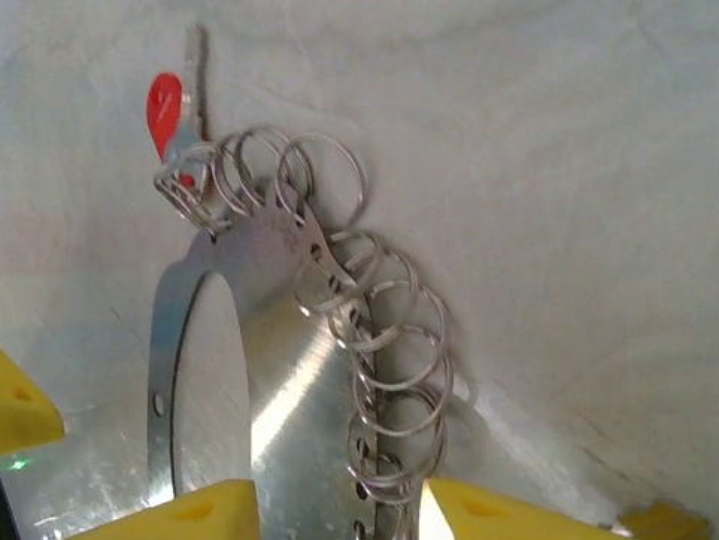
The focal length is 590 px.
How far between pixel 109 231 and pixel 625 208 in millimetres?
199

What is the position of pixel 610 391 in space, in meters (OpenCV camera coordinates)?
(0.041, 0.020, 0.096)

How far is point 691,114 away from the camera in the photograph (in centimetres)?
8.7

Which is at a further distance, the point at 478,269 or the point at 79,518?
the point at 79,518

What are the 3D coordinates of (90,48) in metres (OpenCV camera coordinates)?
(-0.110, -0.091, 0.235)

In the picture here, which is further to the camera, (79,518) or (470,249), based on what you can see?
(79,518)

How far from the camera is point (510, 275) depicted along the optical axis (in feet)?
0.354

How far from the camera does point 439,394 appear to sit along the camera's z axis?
120 millimetres

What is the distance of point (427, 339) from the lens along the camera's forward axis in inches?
4.80

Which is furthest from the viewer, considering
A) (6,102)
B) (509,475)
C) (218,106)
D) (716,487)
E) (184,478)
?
(6,102)

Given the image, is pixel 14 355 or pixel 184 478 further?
pixel 14 355

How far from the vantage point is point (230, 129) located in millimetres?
168

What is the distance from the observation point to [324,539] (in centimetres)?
14.8

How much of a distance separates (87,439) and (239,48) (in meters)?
0.198

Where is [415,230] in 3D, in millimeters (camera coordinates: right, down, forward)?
(11, -8, 123)

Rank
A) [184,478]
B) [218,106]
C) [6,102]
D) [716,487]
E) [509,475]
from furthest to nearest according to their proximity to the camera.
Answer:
[6,102], [184,478], [218,106], [509,475], [716,487]

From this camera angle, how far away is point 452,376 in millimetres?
118

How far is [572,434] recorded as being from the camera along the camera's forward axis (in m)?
0.101

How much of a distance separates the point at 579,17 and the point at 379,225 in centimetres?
5.5

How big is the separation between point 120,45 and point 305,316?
0.139 metres

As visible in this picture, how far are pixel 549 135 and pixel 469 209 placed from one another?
2.0 cm

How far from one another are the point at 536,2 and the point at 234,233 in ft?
0.329

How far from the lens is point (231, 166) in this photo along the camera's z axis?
16.8 cm
